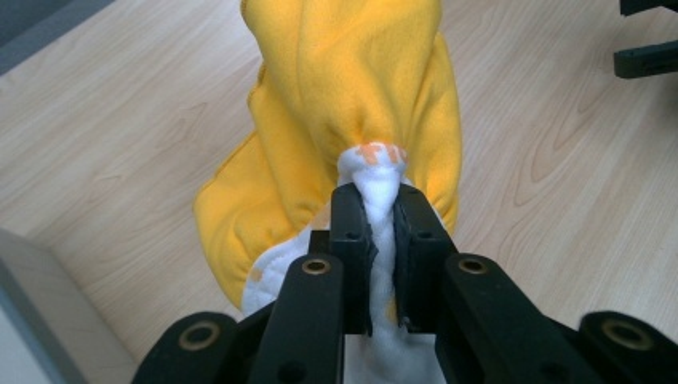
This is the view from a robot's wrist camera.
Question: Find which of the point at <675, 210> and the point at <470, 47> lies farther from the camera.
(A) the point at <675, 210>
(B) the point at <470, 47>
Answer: B

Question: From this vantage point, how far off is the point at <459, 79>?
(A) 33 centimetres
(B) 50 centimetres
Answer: A

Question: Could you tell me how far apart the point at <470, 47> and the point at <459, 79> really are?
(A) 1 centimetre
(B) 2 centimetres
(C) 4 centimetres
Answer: C

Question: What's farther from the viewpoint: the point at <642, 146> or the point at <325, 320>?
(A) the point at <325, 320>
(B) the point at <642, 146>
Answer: B

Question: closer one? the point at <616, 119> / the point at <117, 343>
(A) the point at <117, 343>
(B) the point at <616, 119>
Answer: A

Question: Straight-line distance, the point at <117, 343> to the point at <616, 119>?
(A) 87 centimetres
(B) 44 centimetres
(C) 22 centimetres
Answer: B

